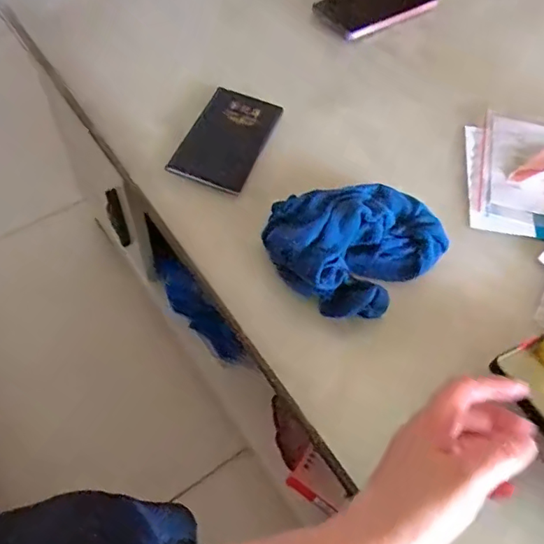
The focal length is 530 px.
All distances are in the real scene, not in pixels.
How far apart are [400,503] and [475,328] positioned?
251 millimetres

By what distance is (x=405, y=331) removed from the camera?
458 mm

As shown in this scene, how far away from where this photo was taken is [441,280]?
47.7 cm

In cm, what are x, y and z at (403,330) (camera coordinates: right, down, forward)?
(11.4, 5.1, 45.7)

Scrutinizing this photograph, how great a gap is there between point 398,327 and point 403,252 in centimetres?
7.0

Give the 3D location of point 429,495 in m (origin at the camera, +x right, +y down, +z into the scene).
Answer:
(0.077, 0.109, 0.257)

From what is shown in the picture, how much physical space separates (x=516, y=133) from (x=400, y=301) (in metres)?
0.27

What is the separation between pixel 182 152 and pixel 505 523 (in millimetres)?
430

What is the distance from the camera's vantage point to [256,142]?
0.56 m

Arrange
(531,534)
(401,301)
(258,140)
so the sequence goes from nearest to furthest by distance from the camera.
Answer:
(531,534) < (401,301) < (258,140)

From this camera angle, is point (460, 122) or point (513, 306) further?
point (460, 122)

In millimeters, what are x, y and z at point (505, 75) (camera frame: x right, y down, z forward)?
(296, -248, 666)

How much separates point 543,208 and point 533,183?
31mm

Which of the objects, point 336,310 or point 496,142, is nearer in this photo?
point 336,310

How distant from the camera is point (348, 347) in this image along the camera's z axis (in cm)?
44.6

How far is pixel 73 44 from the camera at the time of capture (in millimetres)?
680

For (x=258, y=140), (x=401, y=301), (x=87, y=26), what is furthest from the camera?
(x=87, y=26)

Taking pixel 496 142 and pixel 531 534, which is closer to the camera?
pixel 531 534

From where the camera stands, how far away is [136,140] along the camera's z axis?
55.4 centimetres

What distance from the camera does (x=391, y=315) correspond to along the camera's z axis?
460mm

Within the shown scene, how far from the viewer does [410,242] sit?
0.48 metres

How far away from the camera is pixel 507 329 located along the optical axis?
1.540 feet

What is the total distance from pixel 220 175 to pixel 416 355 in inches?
10.32
